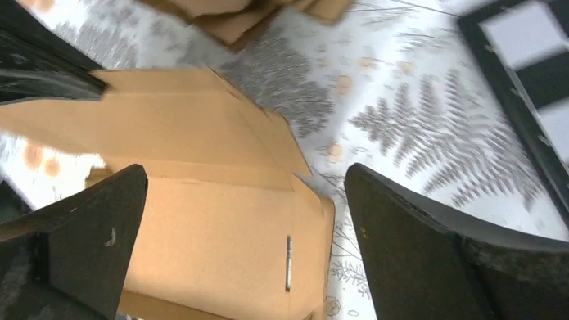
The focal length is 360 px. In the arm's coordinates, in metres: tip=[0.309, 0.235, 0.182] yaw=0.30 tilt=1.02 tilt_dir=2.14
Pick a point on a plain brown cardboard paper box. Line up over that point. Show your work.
Plain brown cardboard paper box: at (175, 123)
Going straight down, the gripper lands at: (328, 164)
Gap right in the image ≈ -0.072 m
Gap up in the image ≈ 0.028 m
Image right, in the arm's axes = (cos(yaw), sin(yaw)) = (cos(0.30), sin(0.30)) = (0.955, 0.296)
Image up, in the arm's axes = (-sin(yaw), cos(yaw)) = (-0.296, 0.955)
Move = gap right × image right + gap up × image up = -0.072 × (0.955, 0.296) + 0.028 × (-0.296, 0.955) = (-0.077, 0.005) m
Target = tip + move = (0.309, 0.235) + (-0.077, 0.005) = (0.232, 0.240) m
Length of the move = √((-0.077)² + 0.005²) = 0.077 m
Lined up before the move (within 0.02 m)? 0.077 ≥ 0.02, so no
